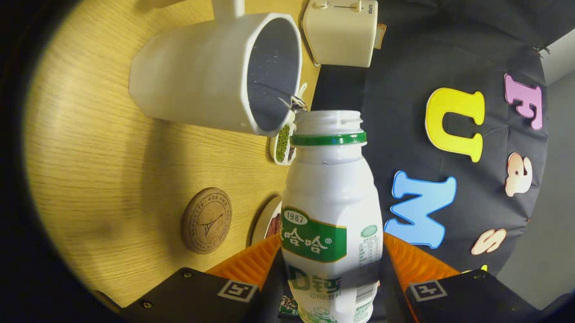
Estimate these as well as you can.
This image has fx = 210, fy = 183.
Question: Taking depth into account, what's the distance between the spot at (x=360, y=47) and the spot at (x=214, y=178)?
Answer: I'd say 40.5 centimetres.

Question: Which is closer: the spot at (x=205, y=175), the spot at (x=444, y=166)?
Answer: the spot at (x=205, y=175)

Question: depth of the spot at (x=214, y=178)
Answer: Estimated at 25.7 centimetres.

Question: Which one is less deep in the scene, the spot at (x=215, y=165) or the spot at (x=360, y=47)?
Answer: the spot at (x=215, y=165)

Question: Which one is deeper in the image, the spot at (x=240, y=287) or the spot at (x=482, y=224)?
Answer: That's the spot at (x=482, y=224).

